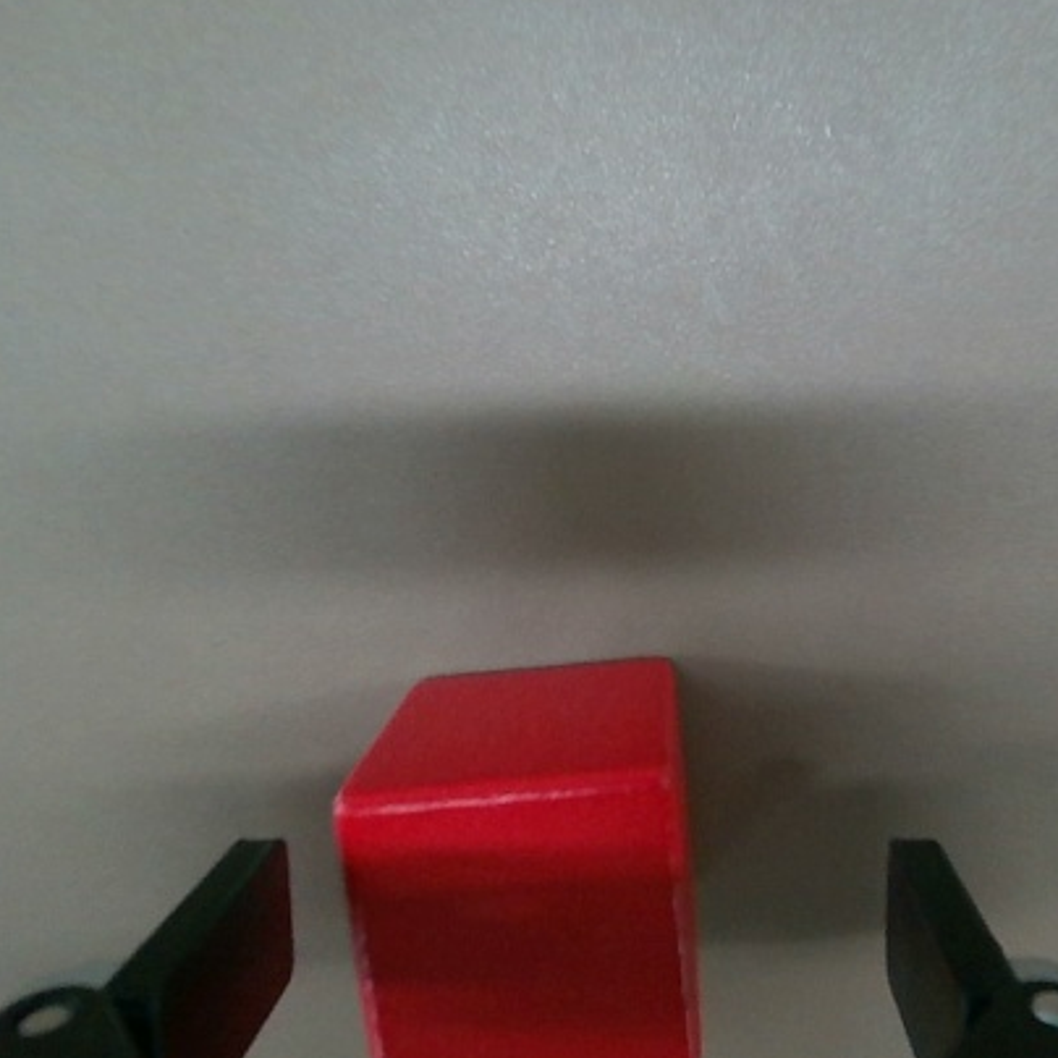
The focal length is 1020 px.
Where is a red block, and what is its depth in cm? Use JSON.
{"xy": [509, 823], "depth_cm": 14.4}
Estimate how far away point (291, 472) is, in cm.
17.9
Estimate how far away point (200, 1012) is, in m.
0.12
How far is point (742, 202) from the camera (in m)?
0.17
